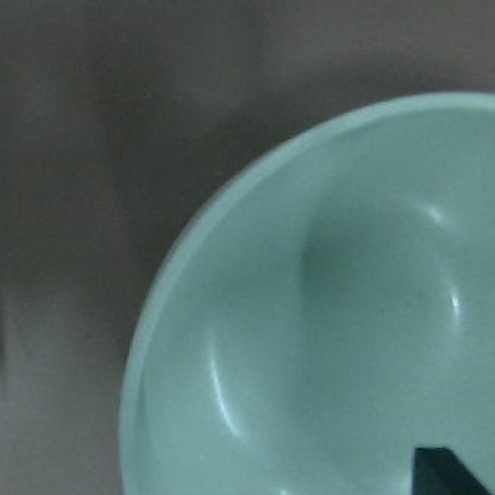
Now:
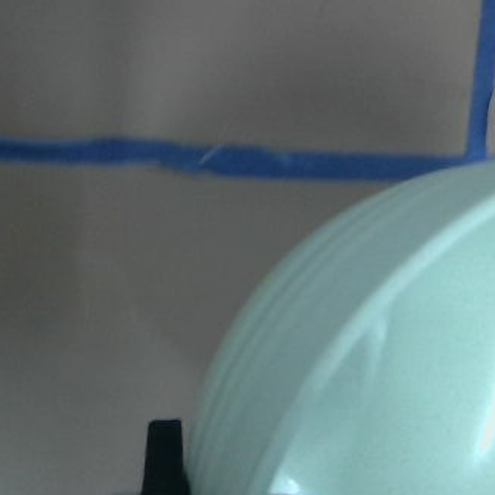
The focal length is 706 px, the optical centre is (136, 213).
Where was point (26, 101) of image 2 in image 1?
out of view
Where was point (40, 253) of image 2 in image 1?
[161, 97]
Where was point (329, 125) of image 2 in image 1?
out of view
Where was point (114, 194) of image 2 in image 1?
[244, 18]
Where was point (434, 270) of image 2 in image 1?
out of view
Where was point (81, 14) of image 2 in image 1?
out of view
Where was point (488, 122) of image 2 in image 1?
out of view
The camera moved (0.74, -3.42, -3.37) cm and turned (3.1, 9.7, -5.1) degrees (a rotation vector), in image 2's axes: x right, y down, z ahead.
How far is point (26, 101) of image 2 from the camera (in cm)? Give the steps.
Same point in image 1: out of view, so can't triangulate
Estimated depth ≈ 21.5 cm
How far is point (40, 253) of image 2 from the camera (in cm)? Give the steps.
Same point in image 1: (161, 97)
Lens distortion: small
With the camera's turn undone = (161, 97) rotated by (-3.1, -9.7, 5.1) degrees = (50, 133)
Shift in y = 133 − 253 = -120 px
Pixels from centre = 133 − 213 = -80 px
Depth = (focal length × move down − pixels from centre × move ahead) ÷ shift = (706 × (-3.42) − (-80) × (-3.37)) ÷ (-120) = (-2414.52 − 269.6) ÷ (-120) = -2684.12 ÷ (-120) = 22.4 cm
